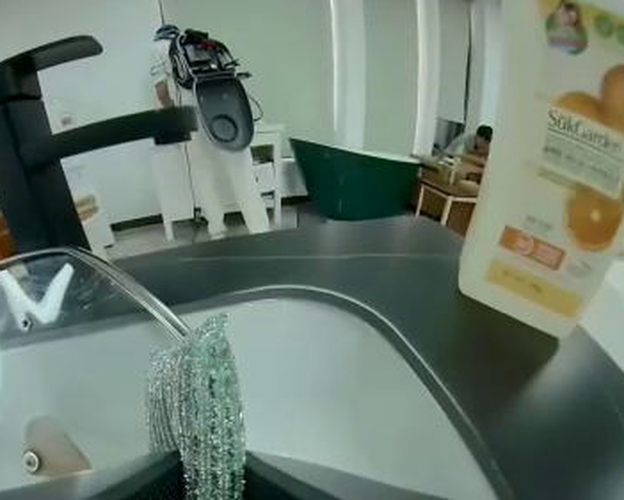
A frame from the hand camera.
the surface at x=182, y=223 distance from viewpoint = 82.9 inches
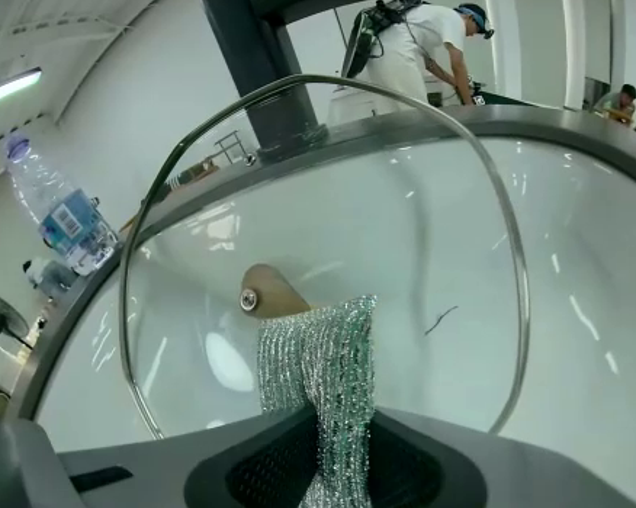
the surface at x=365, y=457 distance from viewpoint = 2.7 inches
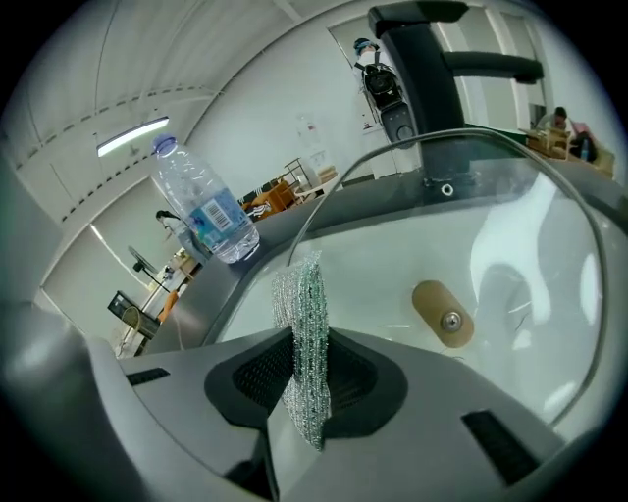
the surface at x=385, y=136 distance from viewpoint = 53.6 inches
